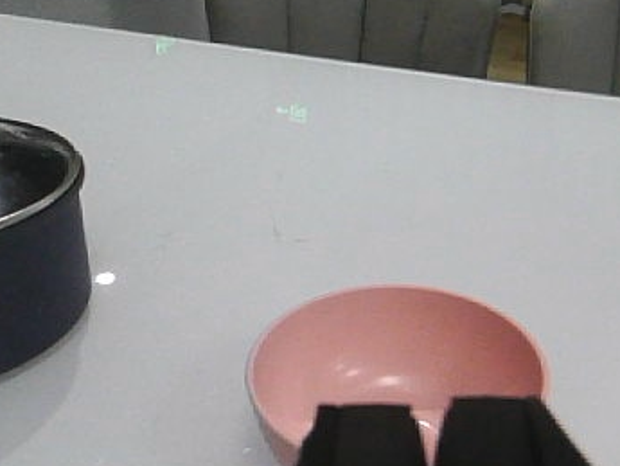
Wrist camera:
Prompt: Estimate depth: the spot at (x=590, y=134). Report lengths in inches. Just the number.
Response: 30.6

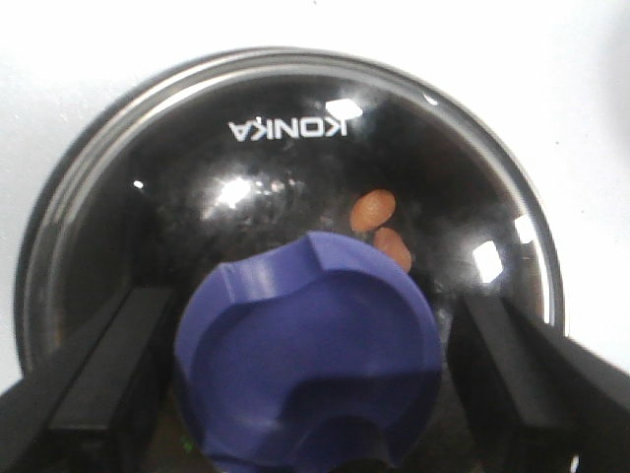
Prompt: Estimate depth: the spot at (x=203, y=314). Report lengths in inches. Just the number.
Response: 5.1

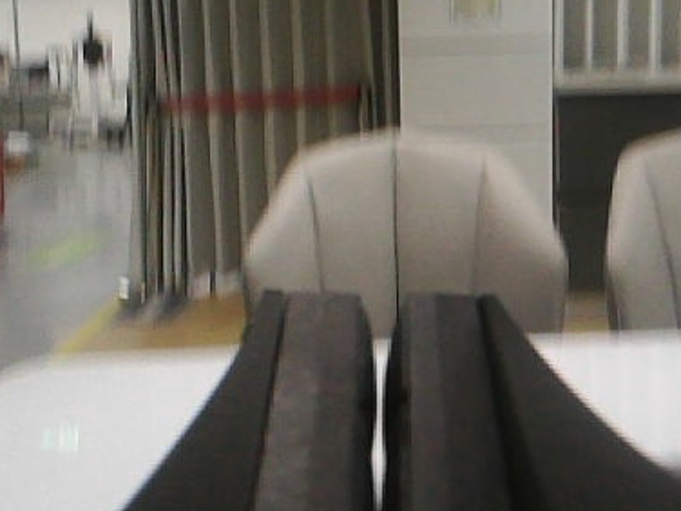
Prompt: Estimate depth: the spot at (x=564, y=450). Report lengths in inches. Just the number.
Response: 3.4

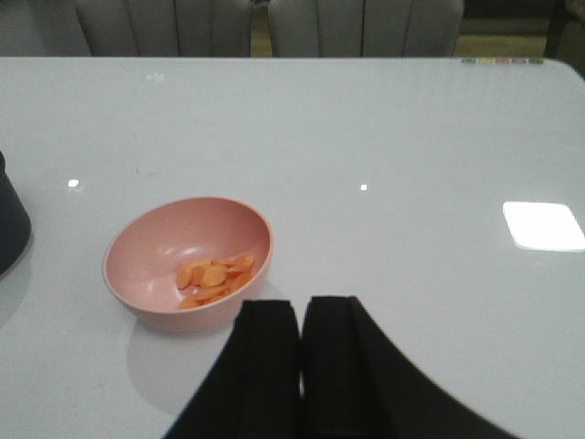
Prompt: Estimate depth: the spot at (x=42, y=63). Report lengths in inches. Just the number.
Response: 34.7

